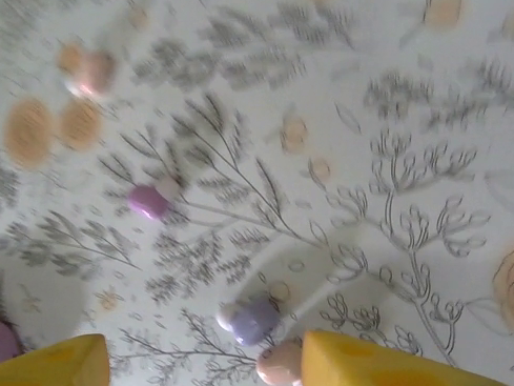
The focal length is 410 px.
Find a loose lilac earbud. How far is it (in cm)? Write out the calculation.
Location: (255, 319)
Edges: (232, 333), (270, 295)
Size in pixels = sqrt((270 - 232)**2 + (333 - 295)**2) = 54 px
Real size ~ 2.3 cm
Depth = focal length * real size / size in pixels = 410 * 2.3 / 54 = 17.5 cm
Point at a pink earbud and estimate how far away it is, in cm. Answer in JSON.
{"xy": [146, 202], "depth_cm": 19.2}
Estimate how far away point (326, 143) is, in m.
0.17
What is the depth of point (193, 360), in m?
0.20
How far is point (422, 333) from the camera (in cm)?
15.3
